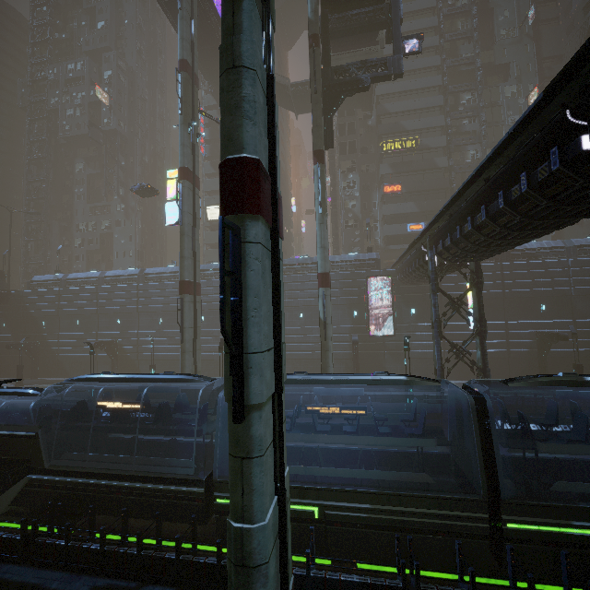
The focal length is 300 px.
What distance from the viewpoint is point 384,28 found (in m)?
25.0

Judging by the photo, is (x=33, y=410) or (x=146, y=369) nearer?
(x=33, y=410)

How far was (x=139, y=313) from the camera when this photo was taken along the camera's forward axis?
1484 inches

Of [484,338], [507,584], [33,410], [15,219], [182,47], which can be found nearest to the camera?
[507,584]

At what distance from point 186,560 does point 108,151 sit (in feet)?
217

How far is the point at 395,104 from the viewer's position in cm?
4281

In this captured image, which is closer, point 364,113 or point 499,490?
point 499,490

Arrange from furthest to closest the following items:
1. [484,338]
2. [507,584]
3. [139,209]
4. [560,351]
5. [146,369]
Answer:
[139,209]
[146,369]
[560,351]
[484,338]
[507,584]

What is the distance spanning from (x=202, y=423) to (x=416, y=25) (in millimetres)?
58511

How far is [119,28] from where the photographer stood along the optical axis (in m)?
58.5

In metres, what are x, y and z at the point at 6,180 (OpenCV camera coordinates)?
(-67.20, -26.77, 68.81)

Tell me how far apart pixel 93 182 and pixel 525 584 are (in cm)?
7547

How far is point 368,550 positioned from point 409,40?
30981 millimetres

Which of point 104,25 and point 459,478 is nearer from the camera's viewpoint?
point 459,478

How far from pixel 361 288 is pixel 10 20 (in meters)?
107

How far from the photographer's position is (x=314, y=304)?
33.5 metres

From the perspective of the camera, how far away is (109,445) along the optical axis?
514 inches

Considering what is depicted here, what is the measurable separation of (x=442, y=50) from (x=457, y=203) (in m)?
45.9

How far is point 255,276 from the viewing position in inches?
213

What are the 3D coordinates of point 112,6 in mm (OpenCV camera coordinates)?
(-35835, -56702, 58062)

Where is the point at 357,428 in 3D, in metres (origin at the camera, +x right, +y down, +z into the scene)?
(1.95, 4.17, 9.24)

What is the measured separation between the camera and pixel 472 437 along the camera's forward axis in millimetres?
8523

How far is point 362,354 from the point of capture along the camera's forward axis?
3219cm
